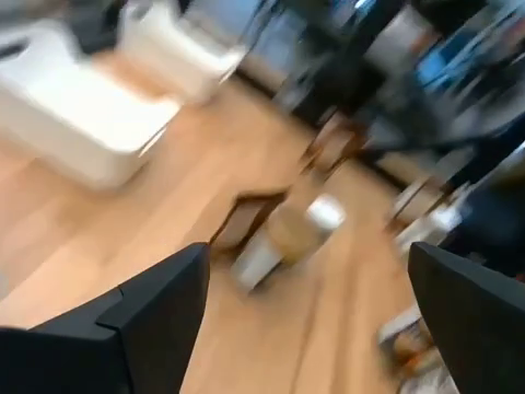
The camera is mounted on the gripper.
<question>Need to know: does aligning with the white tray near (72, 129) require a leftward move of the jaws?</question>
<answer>Yes</answer>
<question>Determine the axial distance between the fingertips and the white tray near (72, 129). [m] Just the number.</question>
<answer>0.263</answer>
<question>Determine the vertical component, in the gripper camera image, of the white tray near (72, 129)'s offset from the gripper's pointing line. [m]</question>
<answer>up 0.001</answer>
